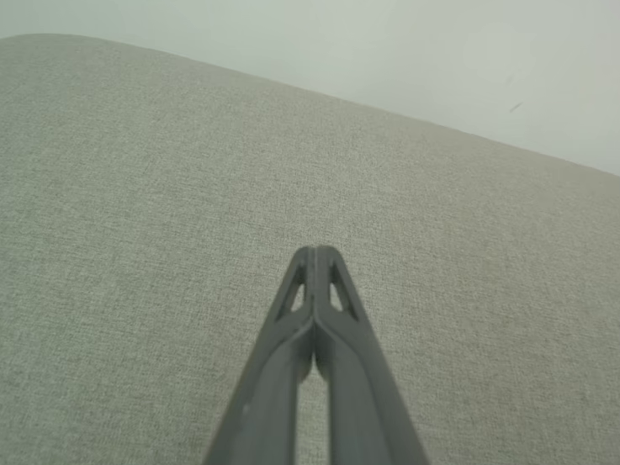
[request] Point (x=100, y=431) — depth (cm)? Tell me briefly.
[reply] About 16.5 centimetres from the camera.
[request] Point (x=61, y=145) — depth (cm)? Tell me briefly.
[reply] About 26.5 centimetres from the camera.
[request] Point (x=137, y=54) — depth (cm)? Tell me briefly.
[reply] About 40.8 centimetres from the camera.
[request] Point (x=76, y=134) — depth (cm)? Tell me briefly.
[reply] About 27.7 centimetres from the camera.
[request] Point (x=203, y=343) — depth (cm)? Tell me briefly.
[reply] About 19.4 centimetres from the camera.
